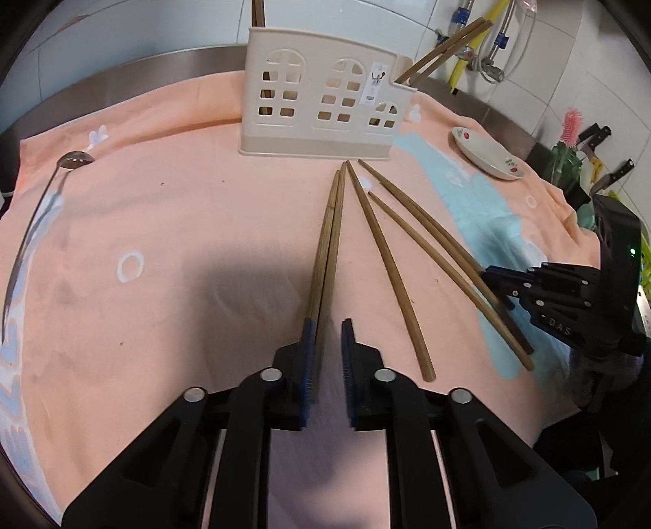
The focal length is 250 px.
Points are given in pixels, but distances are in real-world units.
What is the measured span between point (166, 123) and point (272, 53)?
17.4 centimetres

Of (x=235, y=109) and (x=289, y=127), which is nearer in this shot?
(x=289, y=127)

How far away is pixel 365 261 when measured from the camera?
19.0cm

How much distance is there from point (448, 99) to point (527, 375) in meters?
0.547

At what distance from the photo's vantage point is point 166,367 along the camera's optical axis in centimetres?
11.1

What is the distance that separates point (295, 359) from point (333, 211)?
14.9 centimetres

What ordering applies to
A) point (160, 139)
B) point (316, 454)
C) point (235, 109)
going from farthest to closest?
1. point (235, 109)
2. point (160, 139)
3. point (316, 454)

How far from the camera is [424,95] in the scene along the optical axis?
391 mm

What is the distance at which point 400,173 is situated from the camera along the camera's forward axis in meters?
0.292

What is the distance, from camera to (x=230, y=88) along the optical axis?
254 mm

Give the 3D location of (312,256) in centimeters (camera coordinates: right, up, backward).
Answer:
(-1.1, 0.4, -18.1)

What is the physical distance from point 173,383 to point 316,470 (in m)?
0.090

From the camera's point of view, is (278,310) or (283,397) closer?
(283,397)

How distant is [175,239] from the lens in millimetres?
163

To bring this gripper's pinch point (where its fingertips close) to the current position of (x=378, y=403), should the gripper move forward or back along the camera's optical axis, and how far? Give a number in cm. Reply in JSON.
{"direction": "back", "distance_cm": 6.2}

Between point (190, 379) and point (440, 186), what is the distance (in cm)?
34.1

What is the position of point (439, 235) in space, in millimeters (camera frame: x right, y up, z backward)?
(110, 27, -229)

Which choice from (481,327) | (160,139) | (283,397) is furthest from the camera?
(160,139)

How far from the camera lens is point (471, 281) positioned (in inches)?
8.10

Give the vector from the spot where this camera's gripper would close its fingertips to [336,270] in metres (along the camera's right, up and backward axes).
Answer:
(0.007, 0.029, -0.048)

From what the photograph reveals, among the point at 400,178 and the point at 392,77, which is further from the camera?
the point at 400,178

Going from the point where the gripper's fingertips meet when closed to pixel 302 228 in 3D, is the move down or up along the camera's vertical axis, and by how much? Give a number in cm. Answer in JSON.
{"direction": "up", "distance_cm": 6.2}

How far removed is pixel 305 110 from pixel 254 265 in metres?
0.168

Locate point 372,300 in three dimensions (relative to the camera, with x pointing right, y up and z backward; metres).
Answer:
(0.031, -0.026, -0.170)

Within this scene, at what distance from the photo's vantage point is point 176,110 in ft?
0.769

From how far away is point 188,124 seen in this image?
253 mm

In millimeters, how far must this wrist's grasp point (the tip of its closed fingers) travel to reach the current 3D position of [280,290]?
45
